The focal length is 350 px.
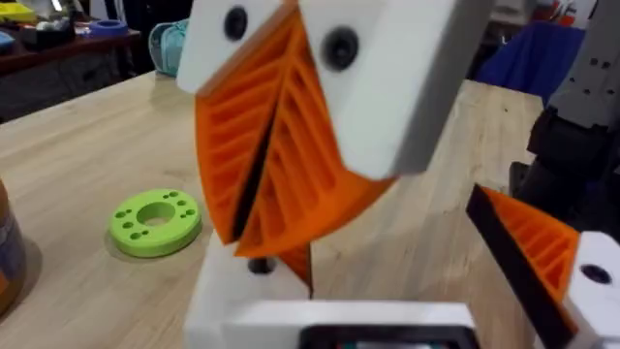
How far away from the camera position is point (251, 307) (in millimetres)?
89

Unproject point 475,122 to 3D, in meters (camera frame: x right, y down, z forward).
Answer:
(0.327, -0.108, 0.686)

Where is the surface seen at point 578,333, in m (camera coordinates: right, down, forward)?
(0.089, 0.051, 0.116)

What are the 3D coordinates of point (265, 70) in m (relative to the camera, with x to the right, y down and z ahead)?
(-0.015, -0.039, 0.127)

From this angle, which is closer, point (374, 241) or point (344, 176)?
point (344, 176)

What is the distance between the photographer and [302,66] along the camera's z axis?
0.116 m

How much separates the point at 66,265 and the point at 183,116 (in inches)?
12.52

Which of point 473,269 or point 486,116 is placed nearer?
point 473,269

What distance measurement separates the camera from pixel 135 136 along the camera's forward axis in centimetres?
52.1

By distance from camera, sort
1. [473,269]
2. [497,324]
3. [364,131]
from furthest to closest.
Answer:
[473,269] > [497,324] > [364,131]

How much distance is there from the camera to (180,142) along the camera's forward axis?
51.8 cm

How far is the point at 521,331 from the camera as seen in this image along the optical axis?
0.315 m

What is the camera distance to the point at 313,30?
0.105 m

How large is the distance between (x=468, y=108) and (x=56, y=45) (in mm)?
1434

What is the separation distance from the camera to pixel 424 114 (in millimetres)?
93

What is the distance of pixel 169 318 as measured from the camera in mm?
292

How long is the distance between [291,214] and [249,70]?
0.183 ft

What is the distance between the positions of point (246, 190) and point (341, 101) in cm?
5.9

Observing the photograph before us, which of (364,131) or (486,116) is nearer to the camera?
(364,131)

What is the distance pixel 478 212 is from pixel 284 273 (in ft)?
0.322

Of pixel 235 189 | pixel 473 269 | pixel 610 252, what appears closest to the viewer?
pixel 235 189

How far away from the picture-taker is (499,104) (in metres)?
0.784

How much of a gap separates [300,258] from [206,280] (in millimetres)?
41
